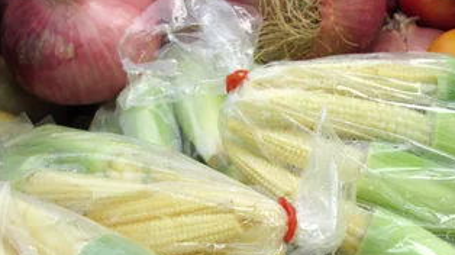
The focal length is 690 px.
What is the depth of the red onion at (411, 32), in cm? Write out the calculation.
Opposite edges: (379, 33), (442, 33)
Real size ≈ 3.6 cm
Apparent size = 442 - 379 = 63 px
Distance from the camera = focal length × real size / apparent size = 690 × 3.6 / 63 = 39.4 cm
